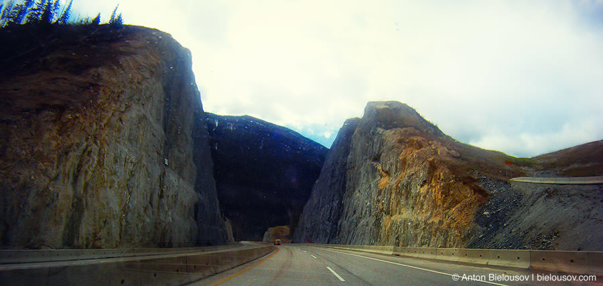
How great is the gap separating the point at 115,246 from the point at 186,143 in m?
22.7

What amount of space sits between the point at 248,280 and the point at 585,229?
14.5 meters

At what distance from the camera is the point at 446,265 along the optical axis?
43.6 feet

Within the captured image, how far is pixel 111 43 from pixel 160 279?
37176mm

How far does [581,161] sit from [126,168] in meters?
35.1

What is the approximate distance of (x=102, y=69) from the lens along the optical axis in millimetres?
29344

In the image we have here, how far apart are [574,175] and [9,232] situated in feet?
112

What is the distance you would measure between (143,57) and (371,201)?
32.0 meters

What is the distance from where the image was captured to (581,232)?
47.0ft

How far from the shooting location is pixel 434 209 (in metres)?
27.2

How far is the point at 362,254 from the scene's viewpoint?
25.5m

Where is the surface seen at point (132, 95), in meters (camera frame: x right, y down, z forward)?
(-15.80, -4.46, 31.70)

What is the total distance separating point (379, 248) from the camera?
29375 mm

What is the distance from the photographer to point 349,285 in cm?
780

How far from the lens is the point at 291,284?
8062mm

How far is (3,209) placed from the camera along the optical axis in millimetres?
18500

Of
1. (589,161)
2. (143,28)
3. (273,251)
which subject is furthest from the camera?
(143,28)

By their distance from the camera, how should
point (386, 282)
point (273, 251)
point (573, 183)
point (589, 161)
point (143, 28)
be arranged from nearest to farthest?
point (386, 282), point (573, 183), point (589, 161), point (273, 251), point (143, 28)

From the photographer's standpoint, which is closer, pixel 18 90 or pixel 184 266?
pixel 184 266

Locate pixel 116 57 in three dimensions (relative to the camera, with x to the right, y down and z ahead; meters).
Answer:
(-17.58, -8.17, 32.19)

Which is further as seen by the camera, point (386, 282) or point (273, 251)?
point (273, 251)

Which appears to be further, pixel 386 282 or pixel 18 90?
pixel 18 90

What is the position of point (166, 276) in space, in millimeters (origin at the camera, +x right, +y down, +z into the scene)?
(-2844, 2809, 7121)
